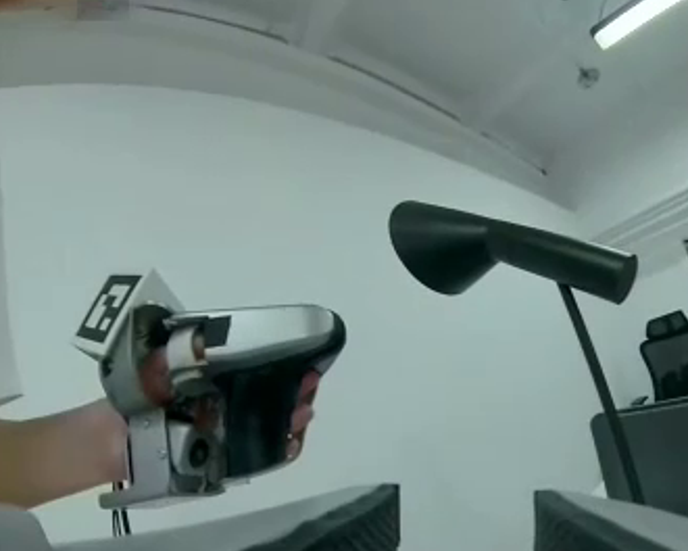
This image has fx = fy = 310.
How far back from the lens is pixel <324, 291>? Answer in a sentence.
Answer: Measured from the camera, pixel <324, 291> is 131 cm away.
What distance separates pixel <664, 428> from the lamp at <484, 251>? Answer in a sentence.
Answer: The straight-line distance between pixel <664, 428> and the lamp at <484, 251> is 30 cm.
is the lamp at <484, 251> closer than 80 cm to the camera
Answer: Yes
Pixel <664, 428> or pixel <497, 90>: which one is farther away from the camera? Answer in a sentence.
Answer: For pixel <664, 428> versus pixel <497, 90>, the deeper object is pixel <497, 90>.
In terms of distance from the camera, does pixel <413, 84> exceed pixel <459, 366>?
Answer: Yes
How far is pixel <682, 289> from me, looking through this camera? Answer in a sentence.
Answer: Looking through the camera, pixel <682, 289> is about 184 cm away.
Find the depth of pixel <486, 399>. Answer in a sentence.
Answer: In camera coordinates, pixel <486, 399> has a depth of 134 cm.
